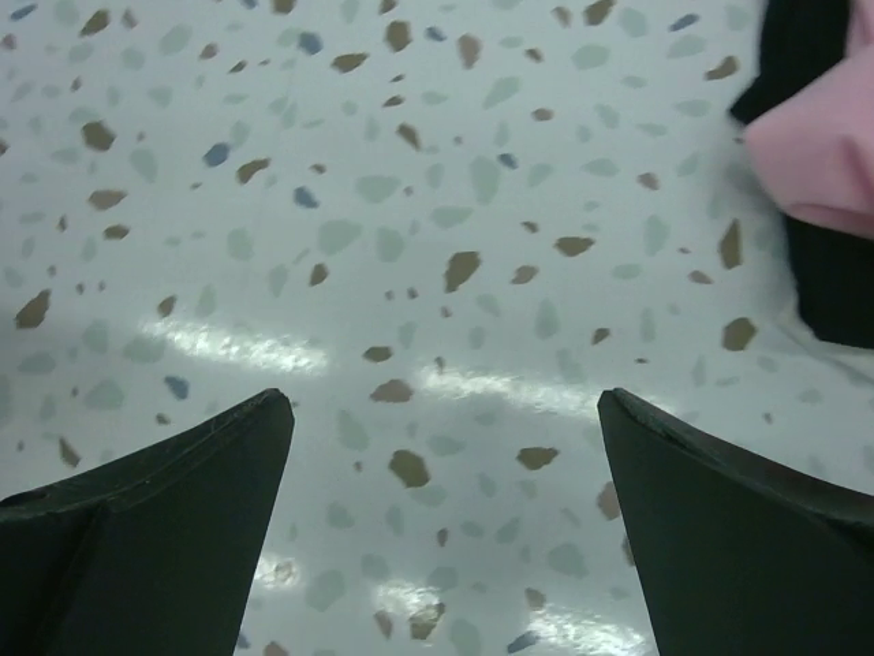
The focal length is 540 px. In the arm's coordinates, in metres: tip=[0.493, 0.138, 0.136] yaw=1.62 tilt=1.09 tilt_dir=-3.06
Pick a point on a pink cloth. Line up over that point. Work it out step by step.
Pink cloth: at (811, 144)
Spot straight below the gripper: (460, 424)
Offset right in the image: about 0.141 m
Offset up in the image: about 0.106 m
Image right, in the arm's axes = (cos(yaw), sin(yaw)) = (cos(1.62), sin(1.62)) = (-0.049, 0.999)
Image up, in the arm's axes = (-sin(yaw), cos(yaw)) = (-0.999, -0.049)
Move = offset right * image right + offset up * image up = 0.141 * (-0.049, 0.999) + 0.106 * (-0.999, -0.049) = (-0.113, 0.136) m
New position = tip + move = (0.493, 0.138) + (-0.113, 0.136) = (0.380, 0.274) m
Length of the move = sqrt((-0.113)^2 + 0.136^2) = 0.177 m
Lined up already (within 0.02 m)? 0.177 >= 0.02, so no
